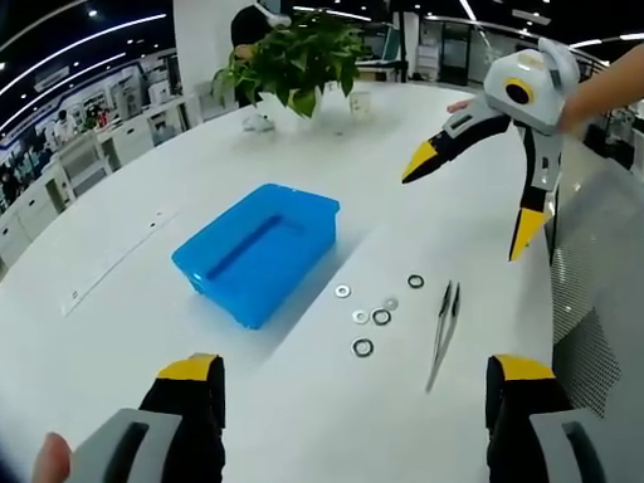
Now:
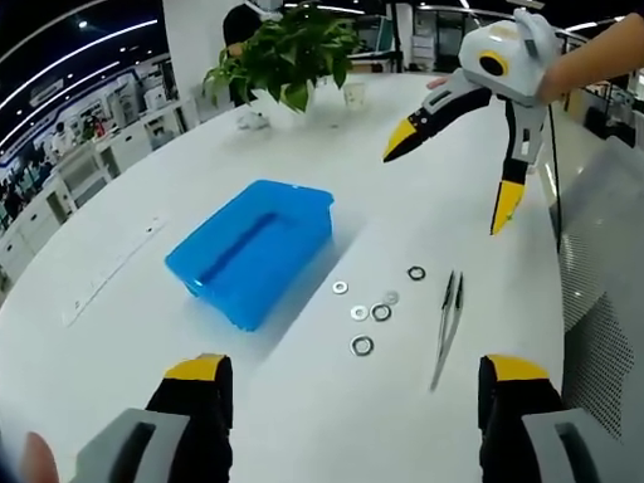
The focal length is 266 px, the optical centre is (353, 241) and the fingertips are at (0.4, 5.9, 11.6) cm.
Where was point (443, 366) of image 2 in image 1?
[438, 369]
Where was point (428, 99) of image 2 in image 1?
[449, 123]
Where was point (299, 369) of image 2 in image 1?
[302, 367]
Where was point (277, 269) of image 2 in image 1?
[284, 271]
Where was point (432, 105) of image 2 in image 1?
[453, 128]
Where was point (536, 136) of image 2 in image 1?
[554, 165]
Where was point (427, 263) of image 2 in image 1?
[425, 272]
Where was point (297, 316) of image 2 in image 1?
[300, 317]
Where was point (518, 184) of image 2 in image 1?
[537, 212]
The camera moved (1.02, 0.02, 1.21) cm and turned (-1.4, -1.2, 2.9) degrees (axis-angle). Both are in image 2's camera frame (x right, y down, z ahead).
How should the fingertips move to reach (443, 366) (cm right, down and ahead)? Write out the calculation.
In image 1: (438, 369)
Lens distortion: too large to triangulate
Depth ≈ 18.7 cm
Right of the camera ≈ 7.2 cm
Down from the camera ≈ 10.0 cm
From the fingertips = (right, down, depth) - fingertips = (7.2, 10.0, 18.7) - (0.4, 5.9, 11.6) = (6.8, 4.1, 7.1) cm
If I closed now, would that point be between the fingertips? no
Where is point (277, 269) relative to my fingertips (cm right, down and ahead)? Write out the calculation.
In image 1: (284, 271)
Lens distortion: small
With the camera's turn undone = (284, 271) rotated by (1.4, 1.2, -2.9) degrees = (292, 268)
Disparity in x = 292 - 277 = 15 px
Pixels from centre = 292 - 353 = -61 px
Depth = (focal length × move right - pixels from centre × move ahead) / disparity = (266 × 1.02 - (-61) × 1.21) / 15 = (271.32 - (-73.81)) / 15 = 345.13 / 15 = 23.0 cm
Right of the camera ≈ -6.8 cm
Down from the camera ≈ 2.6 cm
From the fingertips = (right, down, depth) - fingertips = (-6.8, 2.6, 23.0) - (0.4, 5.9, 11.6) = (-7.2, -3.3, 11.4) cm
If I closed now, would that point be between the fingertips? no
